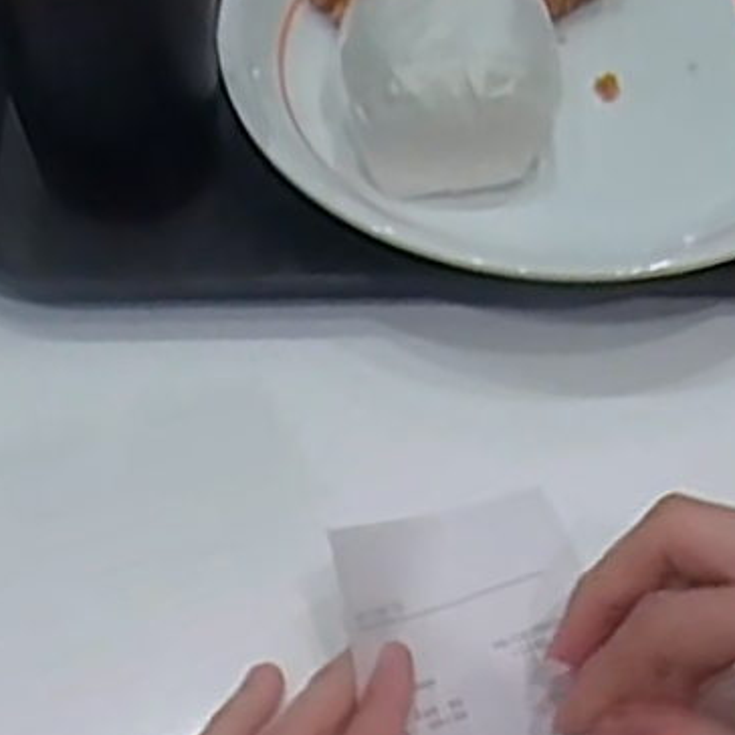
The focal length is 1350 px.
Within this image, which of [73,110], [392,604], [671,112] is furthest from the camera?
[671,112]

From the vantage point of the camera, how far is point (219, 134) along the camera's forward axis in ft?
1.423

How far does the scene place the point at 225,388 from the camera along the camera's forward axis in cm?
41.0

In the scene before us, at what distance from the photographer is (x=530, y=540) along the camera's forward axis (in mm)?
378

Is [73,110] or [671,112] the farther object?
[671,112]

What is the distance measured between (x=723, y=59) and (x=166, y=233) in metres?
0.198

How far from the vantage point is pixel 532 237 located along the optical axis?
0.432 metres

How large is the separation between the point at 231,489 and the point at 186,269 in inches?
2.99

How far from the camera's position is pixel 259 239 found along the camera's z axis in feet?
1.406

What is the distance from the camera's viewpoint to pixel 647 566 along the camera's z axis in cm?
32.4

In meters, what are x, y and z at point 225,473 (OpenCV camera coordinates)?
(-0.042, 0.031, 0.399)

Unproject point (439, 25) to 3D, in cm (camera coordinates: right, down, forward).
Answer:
(2.2, -10.2, 40.9)

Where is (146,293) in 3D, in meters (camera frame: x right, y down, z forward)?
(-0.069, -0.023, 0.426)

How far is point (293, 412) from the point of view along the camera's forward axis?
405 mm

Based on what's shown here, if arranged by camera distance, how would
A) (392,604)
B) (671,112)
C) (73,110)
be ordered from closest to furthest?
(392,604)
(73,110)
(671,112)

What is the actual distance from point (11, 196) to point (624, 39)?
216 mm

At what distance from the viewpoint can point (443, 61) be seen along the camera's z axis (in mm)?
404

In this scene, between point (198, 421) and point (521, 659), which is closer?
point (521, 659)

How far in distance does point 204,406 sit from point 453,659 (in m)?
0.109

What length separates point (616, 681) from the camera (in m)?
0.319

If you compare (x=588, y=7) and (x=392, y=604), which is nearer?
(x=392, y=604)

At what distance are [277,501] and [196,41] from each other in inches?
5.41

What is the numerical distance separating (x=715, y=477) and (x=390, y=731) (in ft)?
0.464
